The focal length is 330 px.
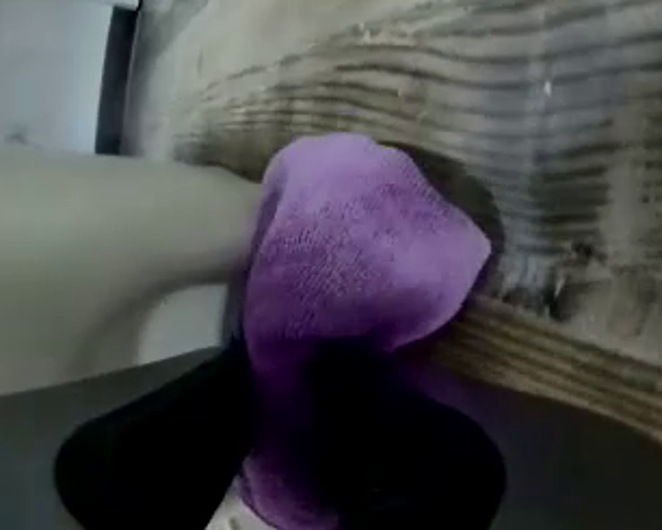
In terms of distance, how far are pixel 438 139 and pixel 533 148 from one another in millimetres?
32

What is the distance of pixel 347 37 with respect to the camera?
0.410ft

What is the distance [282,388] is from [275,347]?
0.014 meters

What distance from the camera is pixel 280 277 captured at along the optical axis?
0.339 ft

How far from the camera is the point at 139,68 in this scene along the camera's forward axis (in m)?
0.660

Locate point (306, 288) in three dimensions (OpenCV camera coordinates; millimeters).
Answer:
(-8, 7, 103)

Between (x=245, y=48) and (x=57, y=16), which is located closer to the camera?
(x=245, y=48)

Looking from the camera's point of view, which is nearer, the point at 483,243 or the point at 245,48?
the point at 483,243

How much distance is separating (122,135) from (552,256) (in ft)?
4.009

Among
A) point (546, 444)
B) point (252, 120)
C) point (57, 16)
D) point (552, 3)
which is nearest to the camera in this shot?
point (552, 3)

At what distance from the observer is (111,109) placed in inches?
34.56

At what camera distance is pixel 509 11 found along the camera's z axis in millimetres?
75

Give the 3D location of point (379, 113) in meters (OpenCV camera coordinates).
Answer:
(0.020, -0.058, 0.119)

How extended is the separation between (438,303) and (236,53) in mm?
229

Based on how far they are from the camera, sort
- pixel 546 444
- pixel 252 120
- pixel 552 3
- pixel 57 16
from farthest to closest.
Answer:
pixel 57 16 > pixel 252 120 > pixel 546 444 > pixel 552 3

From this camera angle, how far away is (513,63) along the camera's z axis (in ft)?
0.258

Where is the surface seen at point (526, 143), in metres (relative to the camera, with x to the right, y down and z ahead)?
(0.056, -0.031, 0.082)

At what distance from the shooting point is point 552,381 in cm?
8.5

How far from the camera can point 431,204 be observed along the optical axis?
0.352ft

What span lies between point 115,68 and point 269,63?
109.0 cm

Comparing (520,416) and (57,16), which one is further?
(57,16)

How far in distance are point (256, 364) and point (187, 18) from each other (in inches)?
17.53

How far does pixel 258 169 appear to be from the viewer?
0.196m
